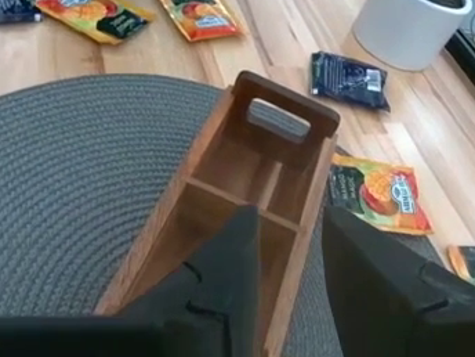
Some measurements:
- the dark sachet @ (347,80), width
Report lengths in centimeters.
- 6.8 cm
- Can you tell how far the orange-yellow tea sachet @ (206,21) is from the camera, in centimeters?
- 40.4 cm
- Depth of the dark sachet @ (347,80) from the viewer, in centimeters?
- 40.7 cm
